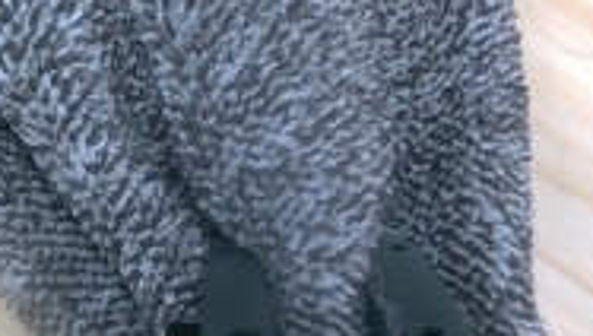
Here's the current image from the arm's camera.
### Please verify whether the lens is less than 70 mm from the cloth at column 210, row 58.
No.

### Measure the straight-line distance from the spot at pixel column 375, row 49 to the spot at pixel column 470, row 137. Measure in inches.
0.7 in.

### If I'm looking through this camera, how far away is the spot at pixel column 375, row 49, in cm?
10.5 cm.

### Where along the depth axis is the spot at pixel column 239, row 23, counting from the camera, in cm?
9.4 cm.

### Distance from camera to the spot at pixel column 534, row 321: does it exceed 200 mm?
No.

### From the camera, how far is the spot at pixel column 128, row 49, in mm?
95 mm.

